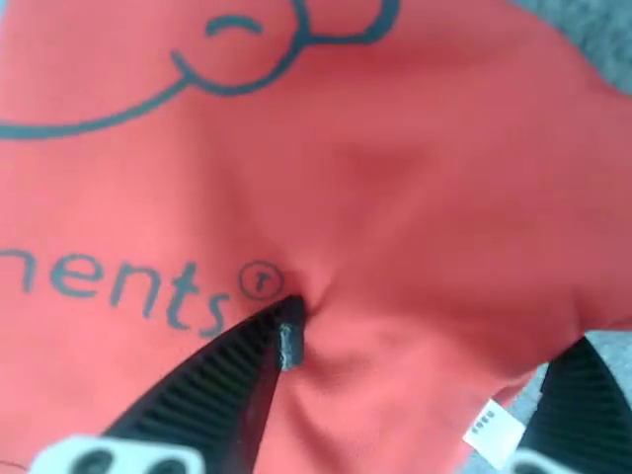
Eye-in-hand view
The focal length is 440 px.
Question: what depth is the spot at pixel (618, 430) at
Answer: about 0.087 m

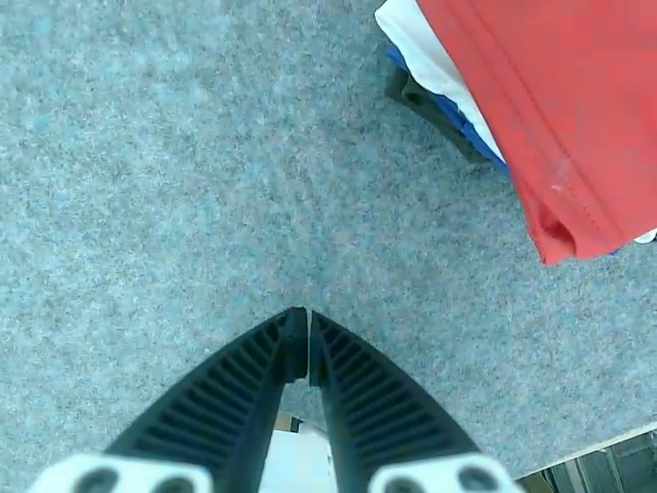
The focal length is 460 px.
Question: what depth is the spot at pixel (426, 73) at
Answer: about 0.187 m

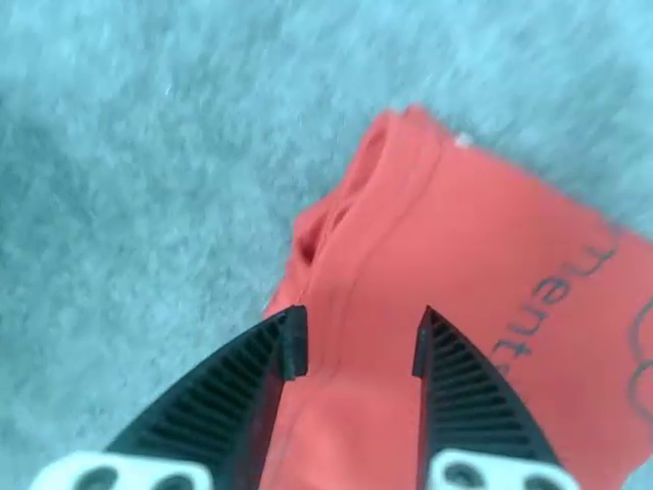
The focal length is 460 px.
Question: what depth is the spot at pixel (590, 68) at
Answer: about 0.157 m

